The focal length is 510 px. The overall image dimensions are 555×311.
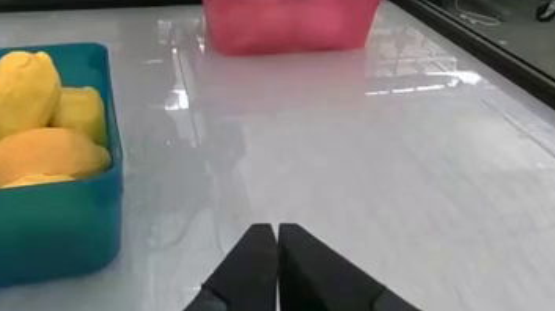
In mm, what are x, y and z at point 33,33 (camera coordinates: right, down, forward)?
(-288, -144, 575)

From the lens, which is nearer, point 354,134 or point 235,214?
point 235,214

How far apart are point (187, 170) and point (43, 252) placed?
13.0 cm

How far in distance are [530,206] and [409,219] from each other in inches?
3.38

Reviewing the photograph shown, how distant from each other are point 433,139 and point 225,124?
166mm

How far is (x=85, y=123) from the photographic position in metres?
0.328

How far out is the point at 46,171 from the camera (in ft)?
0.877

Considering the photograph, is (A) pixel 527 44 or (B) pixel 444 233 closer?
(B) pixel 444 233

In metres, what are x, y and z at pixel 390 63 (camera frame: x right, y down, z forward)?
(0.117, -0.096, 0.546)

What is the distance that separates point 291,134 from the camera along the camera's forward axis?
0.410 meters

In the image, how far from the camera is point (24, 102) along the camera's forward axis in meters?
0.301

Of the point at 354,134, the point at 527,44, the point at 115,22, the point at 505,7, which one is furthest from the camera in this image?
the point at 505,7

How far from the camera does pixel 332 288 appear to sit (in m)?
0.077

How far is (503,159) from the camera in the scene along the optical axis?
39.8cm

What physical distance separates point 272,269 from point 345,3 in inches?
19.40

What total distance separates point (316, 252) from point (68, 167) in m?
0.225

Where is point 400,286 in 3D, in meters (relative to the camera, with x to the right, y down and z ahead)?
(0.065, 0.071, 0.280)

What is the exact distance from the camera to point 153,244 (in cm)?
29.0

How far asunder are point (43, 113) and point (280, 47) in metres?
0.295

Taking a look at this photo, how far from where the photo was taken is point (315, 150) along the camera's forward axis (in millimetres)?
391

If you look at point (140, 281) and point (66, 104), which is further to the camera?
point (66, 104)

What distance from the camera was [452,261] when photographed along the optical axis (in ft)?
0.984

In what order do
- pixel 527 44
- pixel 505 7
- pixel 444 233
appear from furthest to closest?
pixel 505 7 > pixel 527 44 > pixel 444 233
